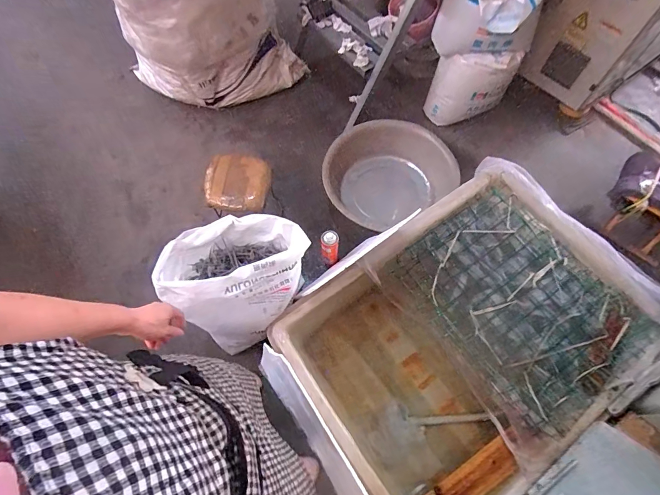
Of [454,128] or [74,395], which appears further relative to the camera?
[454,128]

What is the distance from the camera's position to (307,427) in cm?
116.9

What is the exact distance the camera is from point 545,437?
3.331ft

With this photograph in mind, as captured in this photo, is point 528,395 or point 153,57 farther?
point 153,57

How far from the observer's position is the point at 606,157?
1.835 metres

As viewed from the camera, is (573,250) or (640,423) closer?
(640,423)

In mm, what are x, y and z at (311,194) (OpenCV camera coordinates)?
(-77, -220, 1503)

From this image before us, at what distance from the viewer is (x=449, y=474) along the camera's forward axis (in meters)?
1.028

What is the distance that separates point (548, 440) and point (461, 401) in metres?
0.266

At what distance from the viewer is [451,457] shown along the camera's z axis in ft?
3.673

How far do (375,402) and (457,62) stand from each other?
1.438 m

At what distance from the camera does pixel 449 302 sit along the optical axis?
3.971 feet

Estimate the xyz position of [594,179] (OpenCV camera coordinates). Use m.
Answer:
(1.390, -0.356, 1.895)

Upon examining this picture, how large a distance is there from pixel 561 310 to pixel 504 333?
216 mm

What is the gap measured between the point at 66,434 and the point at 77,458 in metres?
0.015

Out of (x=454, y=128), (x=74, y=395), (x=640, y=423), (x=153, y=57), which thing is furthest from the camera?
(x=454, y=128)

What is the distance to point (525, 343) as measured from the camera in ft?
3.860

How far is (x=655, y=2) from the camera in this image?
127.2 centimetres

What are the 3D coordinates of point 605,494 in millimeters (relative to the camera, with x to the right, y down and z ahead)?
(692, 620, 906)

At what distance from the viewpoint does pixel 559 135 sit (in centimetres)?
187.7

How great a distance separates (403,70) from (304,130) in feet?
1.909

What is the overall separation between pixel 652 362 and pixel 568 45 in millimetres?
1290

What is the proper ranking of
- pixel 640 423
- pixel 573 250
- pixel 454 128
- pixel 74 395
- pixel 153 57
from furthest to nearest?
pixel 454 128, pixel 153 57, pixel 573 250, pixel 640 423, pixel 74 395
